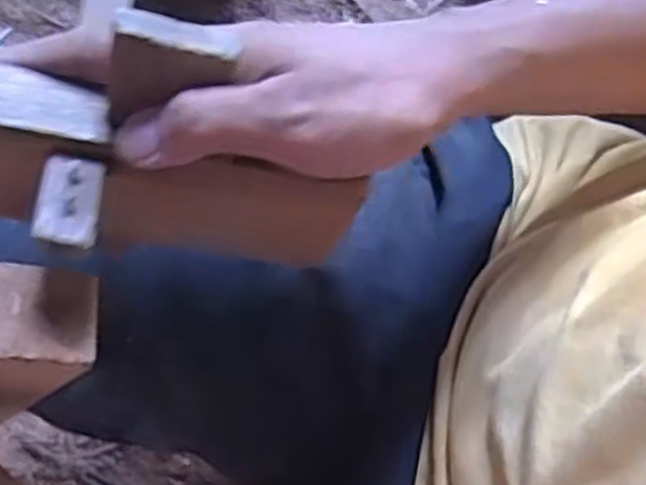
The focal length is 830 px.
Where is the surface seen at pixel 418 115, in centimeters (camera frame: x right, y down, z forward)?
(3.3, -4.5, 29.6)

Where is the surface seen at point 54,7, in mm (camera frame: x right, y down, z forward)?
(-267, -234, 780)

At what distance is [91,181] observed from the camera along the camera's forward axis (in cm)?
29.1

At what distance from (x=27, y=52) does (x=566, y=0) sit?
20.7cm

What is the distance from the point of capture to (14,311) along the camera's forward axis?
0.292 meters

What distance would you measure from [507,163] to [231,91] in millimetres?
220

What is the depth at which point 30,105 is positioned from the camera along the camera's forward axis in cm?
28.7

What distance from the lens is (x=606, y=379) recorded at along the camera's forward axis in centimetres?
32.1

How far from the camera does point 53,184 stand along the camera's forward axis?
0.929 feet

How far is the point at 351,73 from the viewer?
11.25 inches

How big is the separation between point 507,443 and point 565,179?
0.163m

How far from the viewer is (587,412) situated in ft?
1.061

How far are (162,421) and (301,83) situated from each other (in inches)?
9.98

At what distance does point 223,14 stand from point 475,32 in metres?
0.547

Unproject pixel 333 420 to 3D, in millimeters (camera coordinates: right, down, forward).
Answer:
(4, 91, 449)

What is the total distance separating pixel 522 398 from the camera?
1.178 ft

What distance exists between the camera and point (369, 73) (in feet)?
0.947
